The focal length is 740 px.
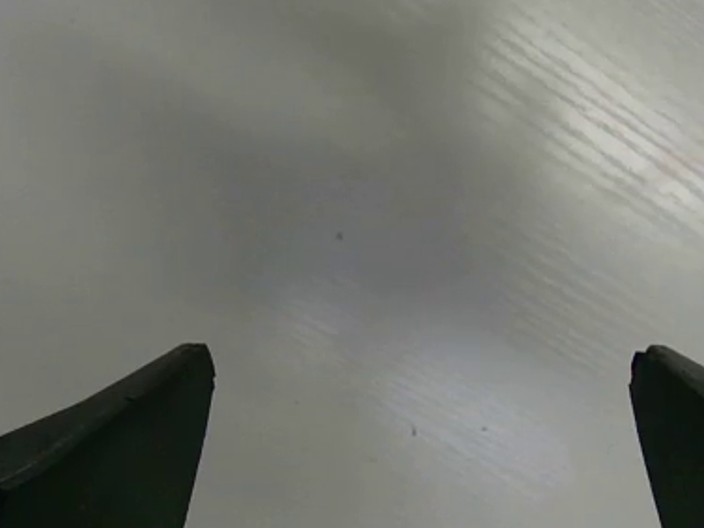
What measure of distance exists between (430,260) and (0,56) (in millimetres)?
152

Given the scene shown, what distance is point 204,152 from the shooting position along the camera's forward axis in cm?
24.5

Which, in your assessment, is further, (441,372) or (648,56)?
(441,372)

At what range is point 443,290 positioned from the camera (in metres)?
0.249

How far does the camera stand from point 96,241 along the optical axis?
0.259m

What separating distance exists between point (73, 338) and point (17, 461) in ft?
0.613

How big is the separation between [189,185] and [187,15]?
0.054 meters

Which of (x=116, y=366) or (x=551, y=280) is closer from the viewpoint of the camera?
(x=551, y=280)

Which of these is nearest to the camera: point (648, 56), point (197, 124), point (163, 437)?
point (163, 437)

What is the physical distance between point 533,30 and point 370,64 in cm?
5.2

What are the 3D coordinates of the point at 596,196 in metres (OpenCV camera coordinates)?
(0.080, -0.022, 0.234)

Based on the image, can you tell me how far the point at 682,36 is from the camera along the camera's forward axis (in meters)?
0.216

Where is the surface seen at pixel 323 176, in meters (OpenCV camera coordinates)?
(-0.009, -0.029, 0.243)

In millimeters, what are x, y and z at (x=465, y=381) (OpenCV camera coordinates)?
(40, 41, 257)

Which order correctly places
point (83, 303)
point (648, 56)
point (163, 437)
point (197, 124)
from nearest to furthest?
point (163, 437) → point (648, 56) → point (197, 124) → point (83, 303)

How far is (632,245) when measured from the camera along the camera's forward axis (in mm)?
237

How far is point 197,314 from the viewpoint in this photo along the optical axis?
0.262 meters

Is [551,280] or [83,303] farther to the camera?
[83,303]

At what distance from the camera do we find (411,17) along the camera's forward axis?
0.225 m

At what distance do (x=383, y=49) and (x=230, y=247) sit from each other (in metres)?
0.083

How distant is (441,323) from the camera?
0.828 ft

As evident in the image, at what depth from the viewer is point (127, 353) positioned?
26.9cm

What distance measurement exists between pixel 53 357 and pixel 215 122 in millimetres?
105
